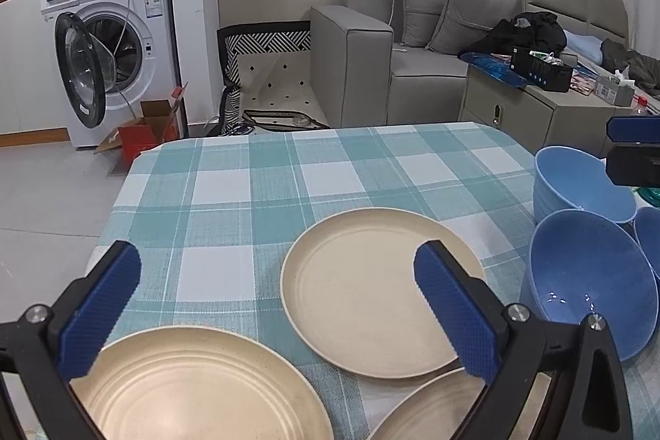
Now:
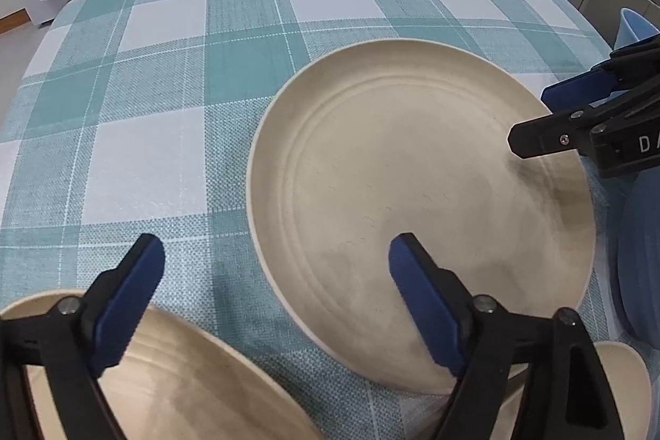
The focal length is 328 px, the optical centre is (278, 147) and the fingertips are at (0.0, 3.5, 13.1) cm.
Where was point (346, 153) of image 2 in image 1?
[333, 272]
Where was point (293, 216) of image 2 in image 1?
[306, 302]
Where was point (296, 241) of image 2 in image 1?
[305, 311]
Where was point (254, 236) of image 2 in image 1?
[286, 309]
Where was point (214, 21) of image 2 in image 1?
[255, 191]
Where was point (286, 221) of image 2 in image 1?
[302, 304]
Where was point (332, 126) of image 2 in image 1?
[326, 258]
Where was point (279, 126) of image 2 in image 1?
[297, 257]
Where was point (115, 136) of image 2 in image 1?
[196, 255]
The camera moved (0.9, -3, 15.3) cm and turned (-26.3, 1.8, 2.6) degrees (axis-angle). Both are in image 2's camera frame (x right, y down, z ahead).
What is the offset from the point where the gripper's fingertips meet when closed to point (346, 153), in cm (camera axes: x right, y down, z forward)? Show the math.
In image 1: (333, 272)
Lens distortion: too large to triangulate
Estimated depth ~ 17.1 cm
Right of the camera = (x - centre x) * depth / focal length = (346 - 278) * 17.1 / 328 = 3.5 cm
Down from the camera = (y - centre y) * depth / focal length = (153 - 147) * 17.1 / 328 = 0.3 cm
Offset = (right, down, depth) - fingertips = (3.5, 0.3, 17.1) - (0.0, 3.5, 13.1) = (3.5, -3.2, 4.0) cm
Between the fingers? no
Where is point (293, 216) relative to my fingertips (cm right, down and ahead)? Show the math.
In image 1: (306, 302)
Lens distortion: too large to triangulate
Estimated depth ~ 15.0 cm
Right of the camera = (x - centre x) * depth / focal length = (293 - 278) * 15.0 / 328 = 0.7 cm
Down from the camera = (y - centre y) * depth / focal length = (216 - 147) * 15.0 / 328 = 3.2 cm
Offset = (right, down, depth) - fingertips = (0.7, 3.2, 15.0) - (0.0, 3.5, 13.1) = (0.7, -0.3, 1.9) cm
Between the fingers? no
